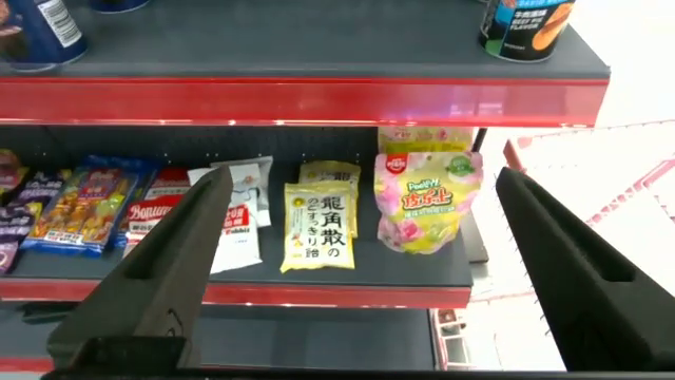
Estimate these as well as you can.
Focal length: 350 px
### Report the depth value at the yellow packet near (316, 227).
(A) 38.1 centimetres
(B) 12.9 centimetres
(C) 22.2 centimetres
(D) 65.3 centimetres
D

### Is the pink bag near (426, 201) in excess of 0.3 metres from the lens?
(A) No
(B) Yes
B

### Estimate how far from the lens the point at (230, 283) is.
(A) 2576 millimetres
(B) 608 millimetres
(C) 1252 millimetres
B

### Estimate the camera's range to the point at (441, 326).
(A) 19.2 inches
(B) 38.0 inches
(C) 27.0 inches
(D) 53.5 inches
B

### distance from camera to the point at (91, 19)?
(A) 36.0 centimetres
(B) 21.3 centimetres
A

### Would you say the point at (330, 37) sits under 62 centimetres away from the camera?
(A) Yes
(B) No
A

